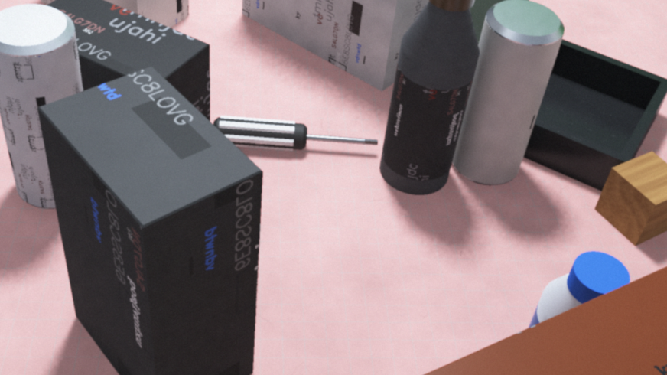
the block near (639, 198) z-depth	59.4 cm
distance between the block near (639, 198) and the tray near (594, 114)	14.2 cm
nearer the camera, the tray near (594, 114) or the surface at (240, 264)	the surface at (240, 264)
more remote of the surface at (93, 278) and the surface at (502, 48)	the surface at (502, 48)
